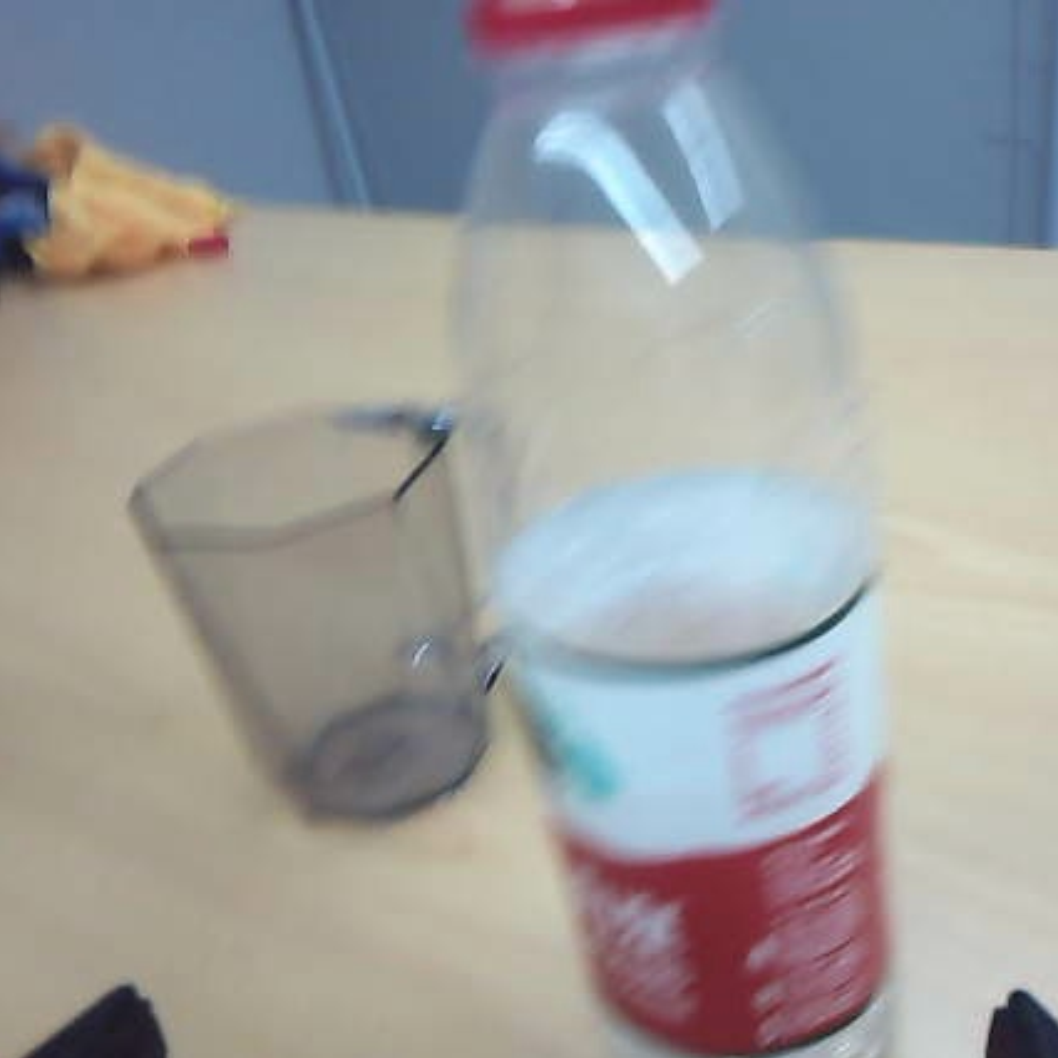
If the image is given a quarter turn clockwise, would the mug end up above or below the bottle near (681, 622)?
above
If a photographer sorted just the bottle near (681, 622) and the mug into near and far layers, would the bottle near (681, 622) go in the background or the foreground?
the foreground
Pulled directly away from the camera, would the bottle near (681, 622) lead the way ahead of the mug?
no
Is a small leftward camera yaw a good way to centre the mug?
yes
